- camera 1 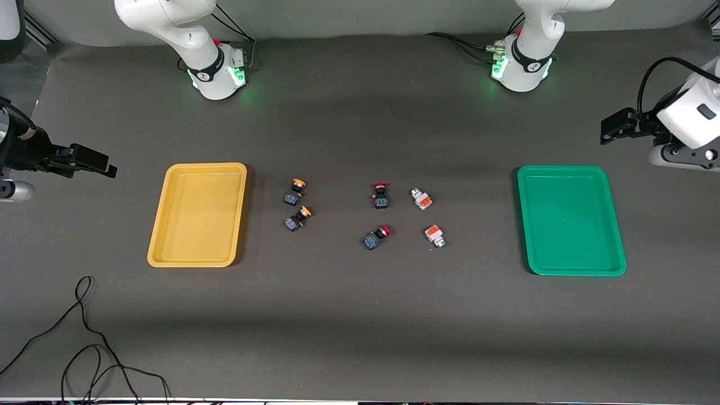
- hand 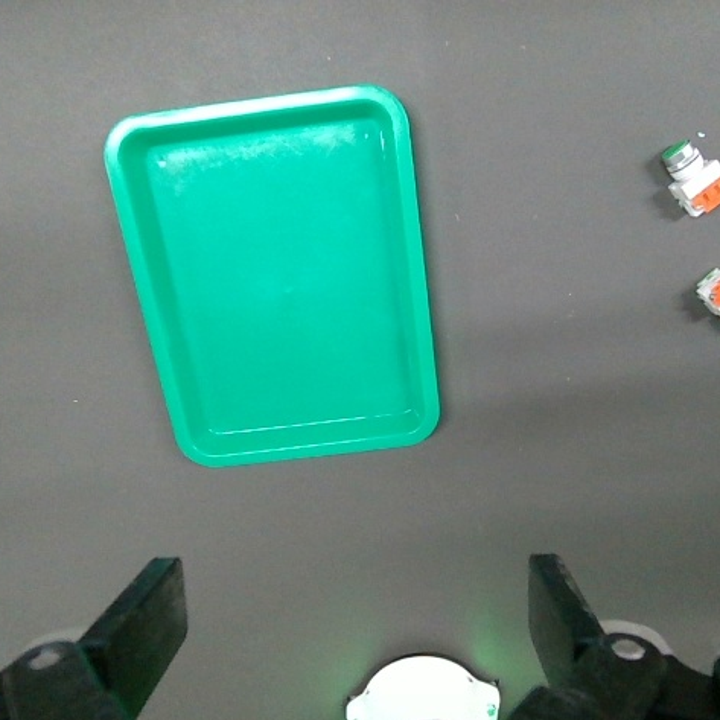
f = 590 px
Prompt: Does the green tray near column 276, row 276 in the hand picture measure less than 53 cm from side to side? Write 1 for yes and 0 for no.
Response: 1

